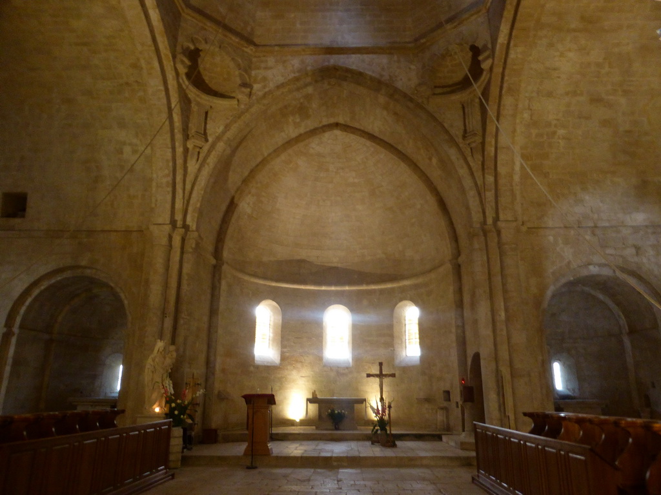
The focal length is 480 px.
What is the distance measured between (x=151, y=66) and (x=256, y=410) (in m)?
9.16

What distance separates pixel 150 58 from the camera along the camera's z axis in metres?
12.5

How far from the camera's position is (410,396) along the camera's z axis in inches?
659

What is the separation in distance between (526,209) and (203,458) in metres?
10.6

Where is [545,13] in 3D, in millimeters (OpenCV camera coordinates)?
(5163, -5629, 11508)

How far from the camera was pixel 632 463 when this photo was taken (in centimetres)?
486

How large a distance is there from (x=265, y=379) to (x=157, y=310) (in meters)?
5.84

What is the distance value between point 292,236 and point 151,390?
8.83 meters

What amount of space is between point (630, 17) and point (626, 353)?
9841mm

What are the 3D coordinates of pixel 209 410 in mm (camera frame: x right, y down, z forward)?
(-3570, 4826, 14109)

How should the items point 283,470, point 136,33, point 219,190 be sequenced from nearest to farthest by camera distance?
point 283,470 → point 136,33 → point 219,190

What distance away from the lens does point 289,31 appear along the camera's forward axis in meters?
15.3

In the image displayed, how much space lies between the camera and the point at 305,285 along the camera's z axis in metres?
18.4

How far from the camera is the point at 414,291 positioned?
17.5m

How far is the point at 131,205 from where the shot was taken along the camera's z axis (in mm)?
14148

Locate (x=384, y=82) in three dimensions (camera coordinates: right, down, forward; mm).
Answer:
(1658, -5092, 14711)

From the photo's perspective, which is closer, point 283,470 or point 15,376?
point 283,470

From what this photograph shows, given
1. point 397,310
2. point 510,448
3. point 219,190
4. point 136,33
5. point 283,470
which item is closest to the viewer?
point 510,448

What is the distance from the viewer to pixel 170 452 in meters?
10.3

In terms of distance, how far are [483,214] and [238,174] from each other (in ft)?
26.0

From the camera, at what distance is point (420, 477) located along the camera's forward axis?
9.43m

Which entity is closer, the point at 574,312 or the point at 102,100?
the point at 102,100

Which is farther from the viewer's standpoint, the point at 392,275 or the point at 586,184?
the point at 392,275
